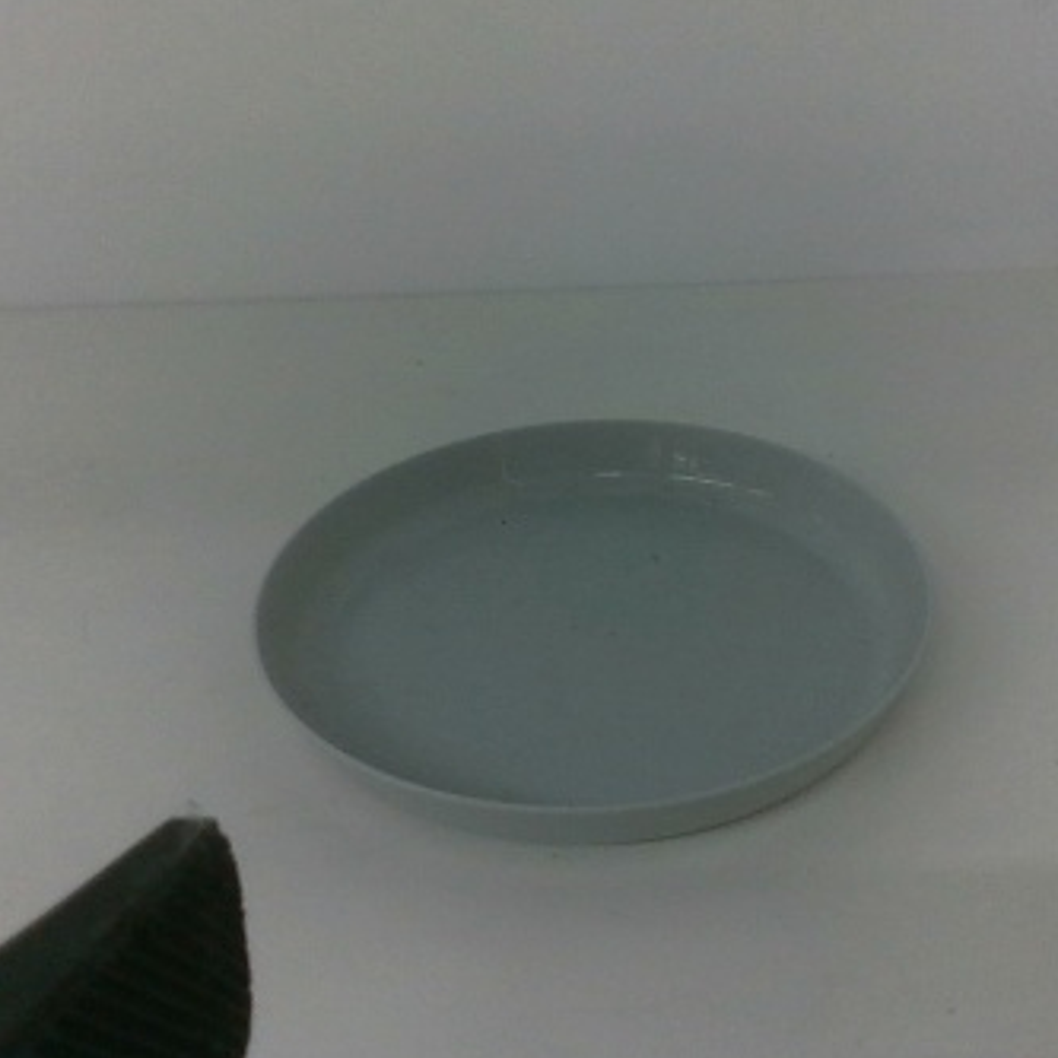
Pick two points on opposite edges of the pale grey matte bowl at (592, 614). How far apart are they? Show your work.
True size ≈ 17.8 cm
Edge pixels: (258, 632), (922, 632)
Apparent size = 922 - 258 = 664 px
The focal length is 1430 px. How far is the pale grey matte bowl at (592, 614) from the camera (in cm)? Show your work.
Distance = focal length × true size / apparent size = 1430 × 17.8 / 664 = 38.3 cm
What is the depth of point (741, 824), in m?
0.344
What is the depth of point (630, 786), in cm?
35.0
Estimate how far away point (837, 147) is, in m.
0.596
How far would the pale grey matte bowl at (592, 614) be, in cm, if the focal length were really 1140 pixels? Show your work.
Distance = focal length × true size / apparent size = 1140 × 17.8 / 664 = 30.6 cm
